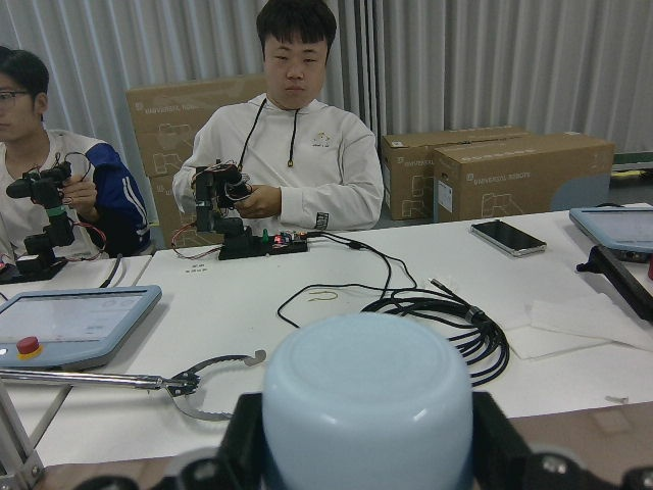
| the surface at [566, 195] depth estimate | 2.63 m |
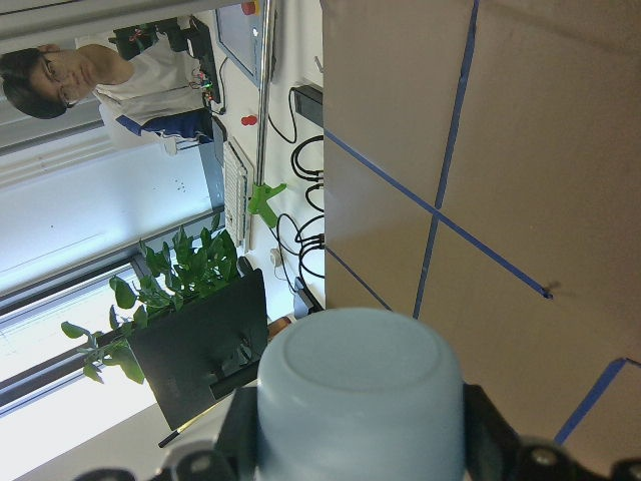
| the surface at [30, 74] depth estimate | 1.22 m |
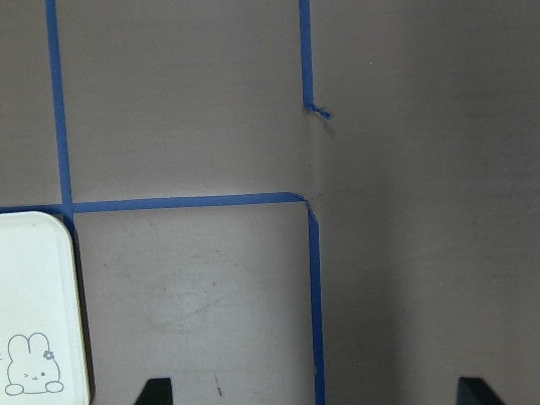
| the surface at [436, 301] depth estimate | 0.46 m |
